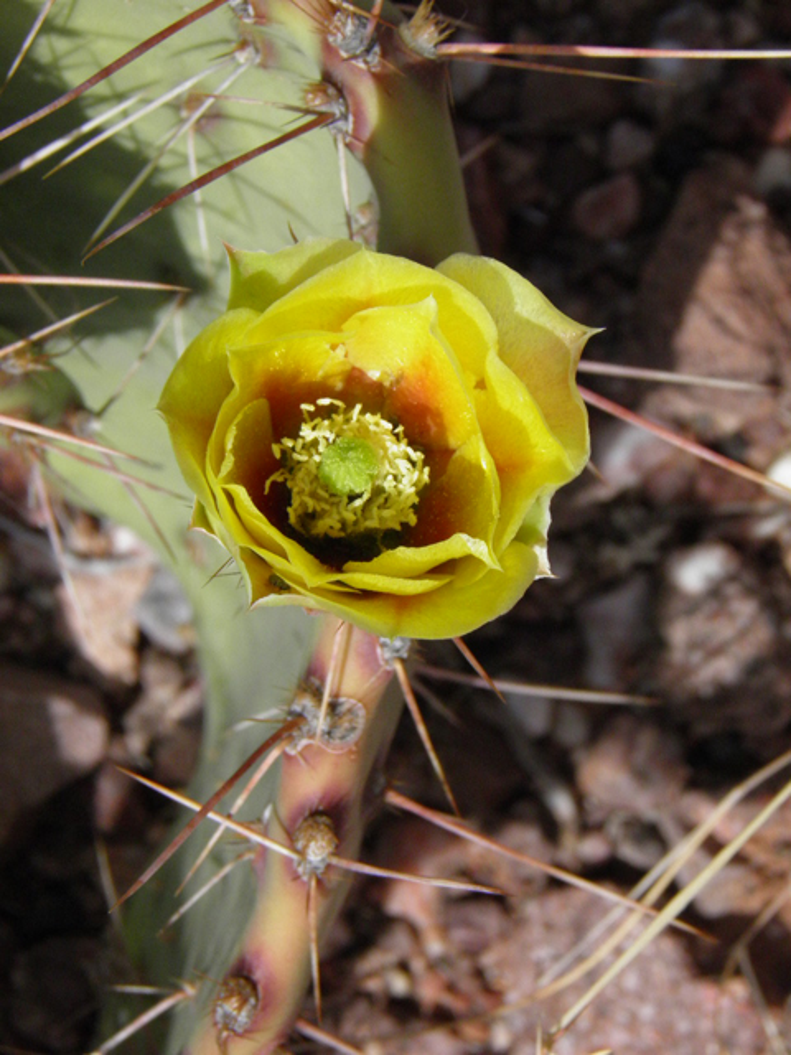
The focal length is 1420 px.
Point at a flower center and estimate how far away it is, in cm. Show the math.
Pixel: (350, 473)
Opposite edges: (274, 444), (417, 500)
Span in the image = √((417 - 274)² + (500 - 444)²) = 154 px
Actual span ≈ 2.4 cm
Depth = focal length · actual span / span in the image = 1420 · 2.4 / 154 = 22.1 cm
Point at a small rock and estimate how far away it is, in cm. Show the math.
Pixel: (107, 617)
Opposite edges: (104, 562), (109, 676)
Span in the image = √((109 - 104)² + (676 - 562)²) = 114 px
Actual span ≈ 2.9 cm
Depth = focal length · actual span / span in the image = 1420 · 2.9 / 114 = 36.1 cm
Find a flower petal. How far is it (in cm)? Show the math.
Pixel: (533, 343)
Opposite edges: (480, 257), (587, 457)
Span in the image = √((587 - 480)² + (457 - 257)²) = 227 px
Actual span ≈ 3.1 cm
Depth = focal length · actual span / span in the image = 1420 · 3.1 / 227 = 19.4 cm
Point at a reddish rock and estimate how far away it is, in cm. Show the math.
Pixel: (608, 208)
Opposite edges: (580, 231), (638, 185)
Span in the image = √((638 - 580)² + (231 - 185)²) = 74 px
Actual span ≈ 2.0 cm
Depth = focal length · actual span / span in the image = 1420 · 2.0 / 74 = 38.4 cm
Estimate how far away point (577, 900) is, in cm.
33.8
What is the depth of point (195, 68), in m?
0.226
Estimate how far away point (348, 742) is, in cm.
20.8
